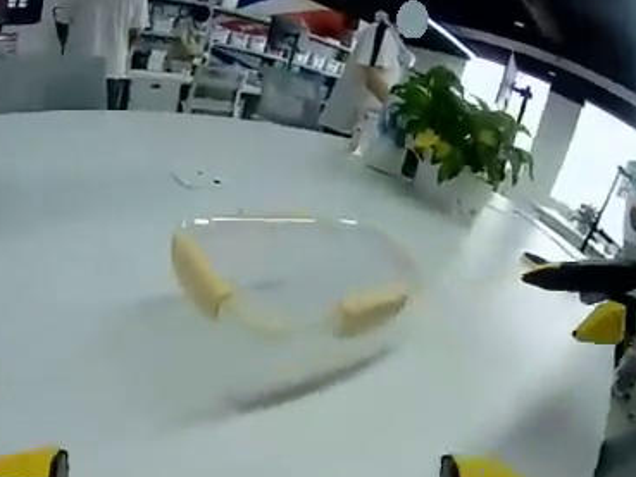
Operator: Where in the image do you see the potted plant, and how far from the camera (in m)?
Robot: (x=462, y=130), 0.779 metres
